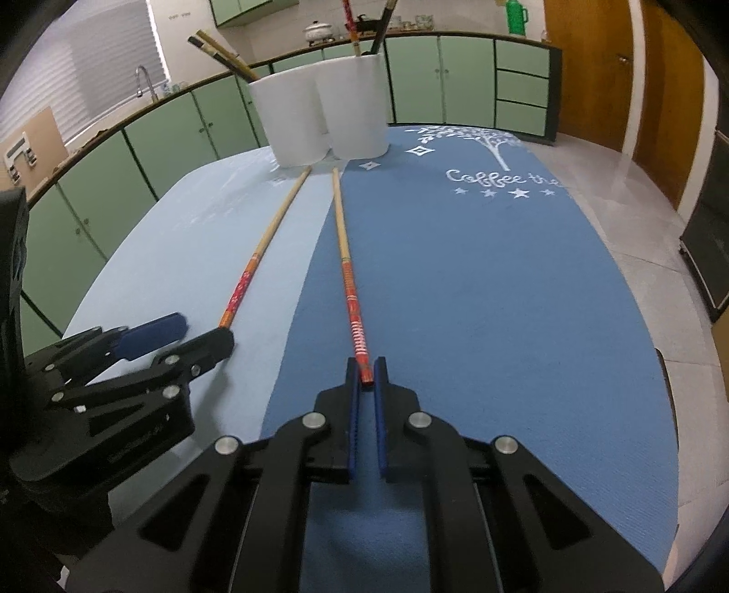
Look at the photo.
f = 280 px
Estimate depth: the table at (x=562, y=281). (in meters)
0.144 m
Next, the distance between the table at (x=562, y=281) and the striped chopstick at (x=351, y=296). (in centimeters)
13.3 cm
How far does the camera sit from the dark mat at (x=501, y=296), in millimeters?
146 mm
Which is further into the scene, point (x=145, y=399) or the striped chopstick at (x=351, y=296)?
the striped chopstick at (x=351, y=296)
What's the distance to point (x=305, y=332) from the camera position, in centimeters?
15.1 cm
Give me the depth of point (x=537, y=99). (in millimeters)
1237 mm
